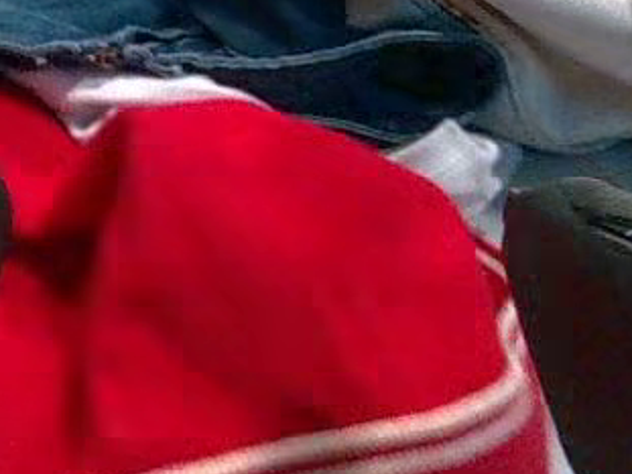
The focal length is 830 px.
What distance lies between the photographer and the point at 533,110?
0.26 metres

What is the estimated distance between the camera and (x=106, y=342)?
0.489ft

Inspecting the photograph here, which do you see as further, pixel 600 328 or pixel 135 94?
pixel 135 94

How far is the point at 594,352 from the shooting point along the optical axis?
87 millimetres

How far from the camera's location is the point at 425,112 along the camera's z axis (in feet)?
0.83

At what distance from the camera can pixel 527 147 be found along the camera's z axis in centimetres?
27.4

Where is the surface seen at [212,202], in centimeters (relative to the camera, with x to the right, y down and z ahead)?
(-2.0, -0.6, 15.6)

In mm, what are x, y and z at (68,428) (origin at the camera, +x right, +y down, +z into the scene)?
(-43, 33, 141)

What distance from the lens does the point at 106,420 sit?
140 millimetres

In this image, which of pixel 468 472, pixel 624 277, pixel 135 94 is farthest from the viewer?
pixel 135 94

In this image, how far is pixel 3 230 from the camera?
0.09 meters

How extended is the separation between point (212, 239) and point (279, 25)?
4.84 inches

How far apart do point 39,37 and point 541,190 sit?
0.19 meters

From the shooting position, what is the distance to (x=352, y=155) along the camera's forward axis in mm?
172

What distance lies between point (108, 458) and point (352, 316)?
48 mm

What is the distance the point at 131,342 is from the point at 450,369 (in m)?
0.06

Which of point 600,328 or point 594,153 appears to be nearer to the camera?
point 600,328

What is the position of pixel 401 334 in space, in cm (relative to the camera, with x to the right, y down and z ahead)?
(1.4, 1.7, 15.1)

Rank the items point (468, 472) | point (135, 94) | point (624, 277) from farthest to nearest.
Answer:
point (135, 94) → point (468, 472) → point (624, 277)

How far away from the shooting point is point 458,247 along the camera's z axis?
0.17 meters

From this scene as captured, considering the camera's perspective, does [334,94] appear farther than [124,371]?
Yes

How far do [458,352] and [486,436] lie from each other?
0.047ft

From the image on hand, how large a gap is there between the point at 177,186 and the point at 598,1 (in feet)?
0.45
